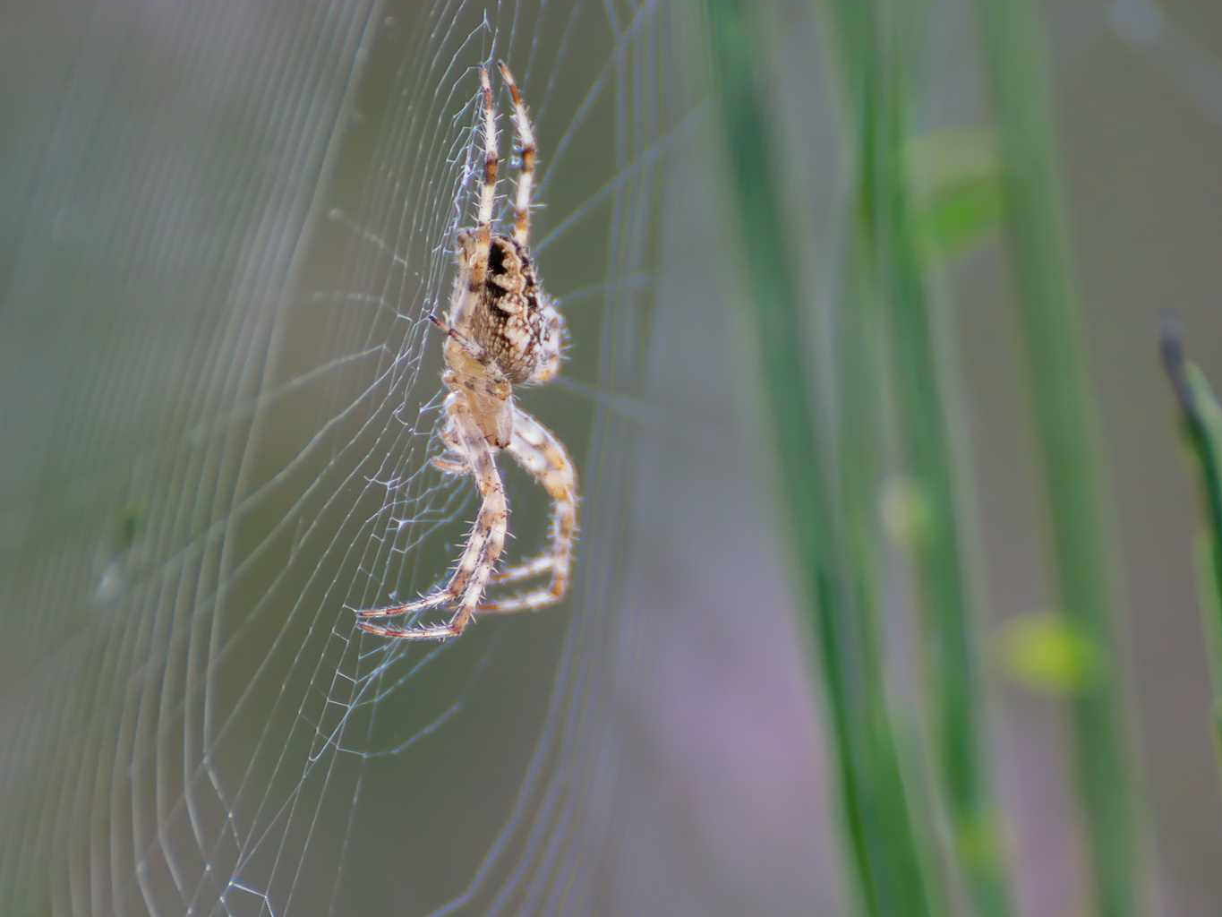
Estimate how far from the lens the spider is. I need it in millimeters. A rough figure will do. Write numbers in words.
seventy-three millimetres
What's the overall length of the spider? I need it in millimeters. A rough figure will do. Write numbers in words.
twenty-nine millimetres
